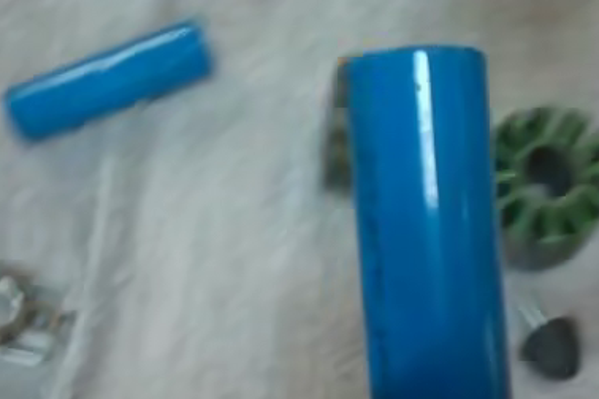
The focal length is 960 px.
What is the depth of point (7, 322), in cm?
28.2
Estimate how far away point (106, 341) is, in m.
0.296
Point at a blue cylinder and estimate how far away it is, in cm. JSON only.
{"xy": [417, 97], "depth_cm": 10.0}
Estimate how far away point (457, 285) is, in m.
0.099
